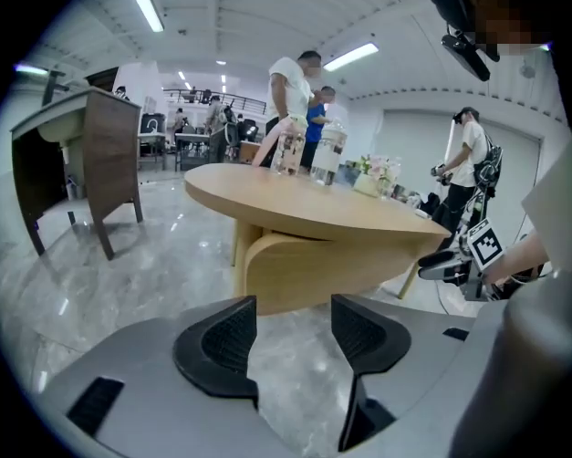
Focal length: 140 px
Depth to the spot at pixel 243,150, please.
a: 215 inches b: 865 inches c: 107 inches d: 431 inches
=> c: 107 inches
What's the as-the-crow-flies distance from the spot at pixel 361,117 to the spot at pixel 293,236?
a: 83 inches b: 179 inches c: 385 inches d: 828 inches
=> b: 179 inches
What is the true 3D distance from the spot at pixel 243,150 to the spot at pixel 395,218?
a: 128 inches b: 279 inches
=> a: 128 inches
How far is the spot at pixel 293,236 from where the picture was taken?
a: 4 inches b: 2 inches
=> a: 4 inches
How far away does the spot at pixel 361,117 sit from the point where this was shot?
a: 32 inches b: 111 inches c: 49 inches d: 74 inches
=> b: 111 inches
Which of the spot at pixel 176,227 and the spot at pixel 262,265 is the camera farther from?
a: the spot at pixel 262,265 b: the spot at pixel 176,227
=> b: the spot at pixel 176,227
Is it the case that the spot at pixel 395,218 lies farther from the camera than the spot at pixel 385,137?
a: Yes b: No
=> b: No
